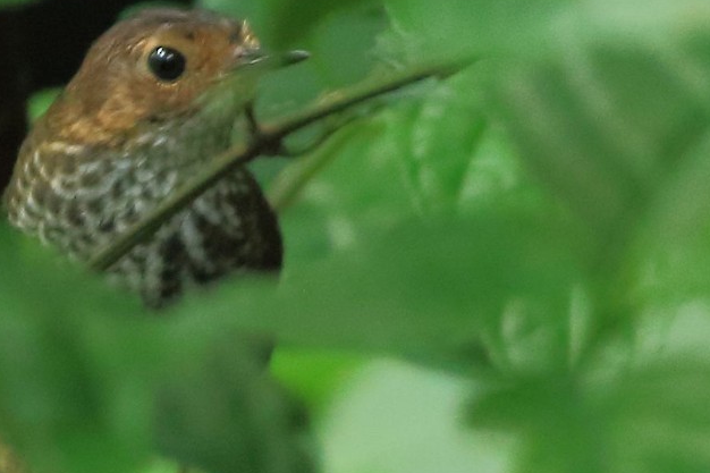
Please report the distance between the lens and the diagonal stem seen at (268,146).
About 32.2 cm
